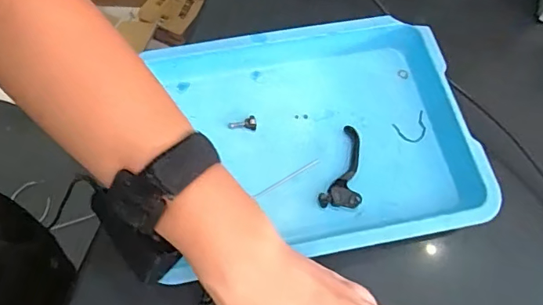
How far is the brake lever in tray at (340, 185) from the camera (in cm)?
45.6
